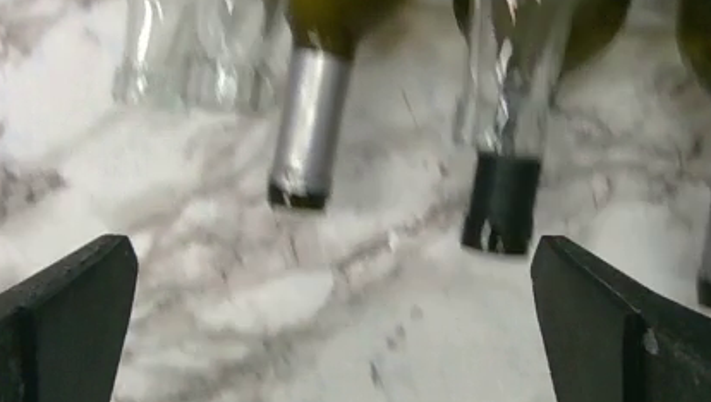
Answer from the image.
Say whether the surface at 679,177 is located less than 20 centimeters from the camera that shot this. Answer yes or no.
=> no
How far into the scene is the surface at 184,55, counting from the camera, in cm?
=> 39.7 centimeters
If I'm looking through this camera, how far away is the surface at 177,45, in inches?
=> 15.6 inches
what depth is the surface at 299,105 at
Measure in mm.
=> 324 millimeters
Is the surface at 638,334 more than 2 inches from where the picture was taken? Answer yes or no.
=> yes
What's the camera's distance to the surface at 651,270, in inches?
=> 13.2 inches
